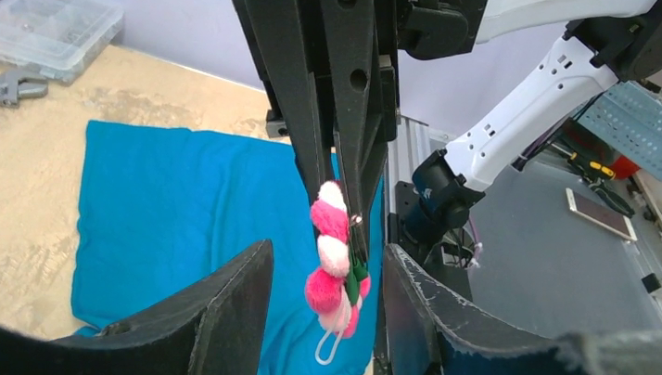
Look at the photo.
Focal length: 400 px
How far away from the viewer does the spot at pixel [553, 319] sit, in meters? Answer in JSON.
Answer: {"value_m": 0.591}
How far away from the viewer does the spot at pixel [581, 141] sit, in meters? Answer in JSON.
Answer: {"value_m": 0.983}
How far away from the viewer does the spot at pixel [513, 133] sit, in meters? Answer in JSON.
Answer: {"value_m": 0.454}
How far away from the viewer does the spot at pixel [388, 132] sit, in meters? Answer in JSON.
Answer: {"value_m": 0.229}
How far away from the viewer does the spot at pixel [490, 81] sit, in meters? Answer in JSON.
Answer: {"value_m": 0.742}
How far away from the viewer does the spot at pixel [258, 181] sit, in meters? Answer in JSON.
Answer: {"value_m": 0.593}
